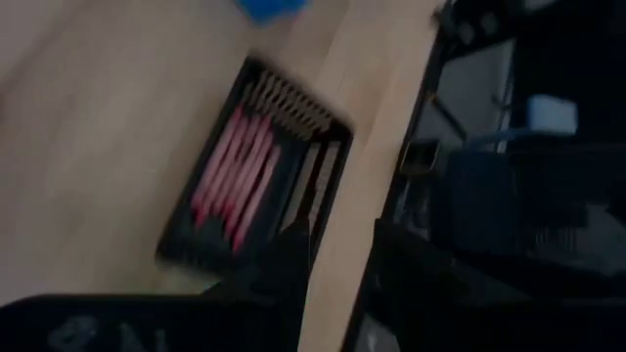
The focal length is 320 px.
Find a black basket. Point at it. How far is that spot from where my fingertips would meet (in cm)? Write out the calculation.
Where the fingertips would meet: pixel (344, 234), depth: about 11.0 cm
Black basket: pixel (298, 196), depth: about 28.7 cm
Ahead = object depth - fingertip depth = 28.7 - 11.0 = 17.7 cm
Right of the fingertips: about -2.5 cm
Down from the fingertips: about -0.3 cm
Straight-line distance = sqrt(ahead^2 + right^2 + down^2) = sqrt(17.7^2 + (-2.5)^2 + (-0.3)^2) = 17.9 cm
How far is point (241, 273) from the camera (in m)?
0.067
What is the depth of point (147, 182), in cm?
22.9
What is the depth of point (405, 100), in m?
0.416
